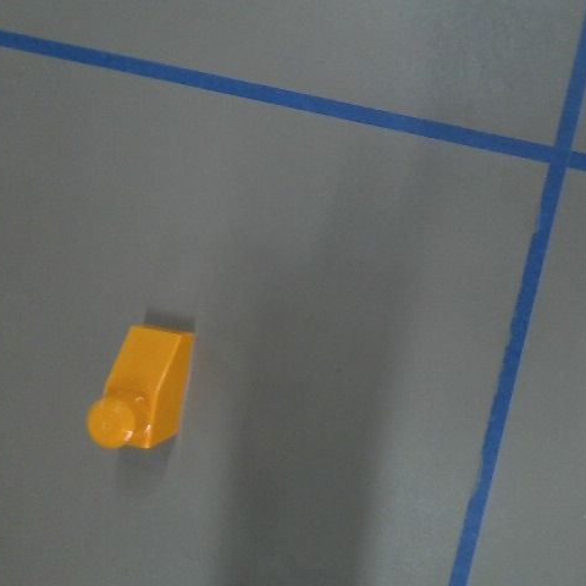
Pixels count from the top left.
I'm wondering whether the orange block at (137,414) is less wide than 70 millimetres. yes
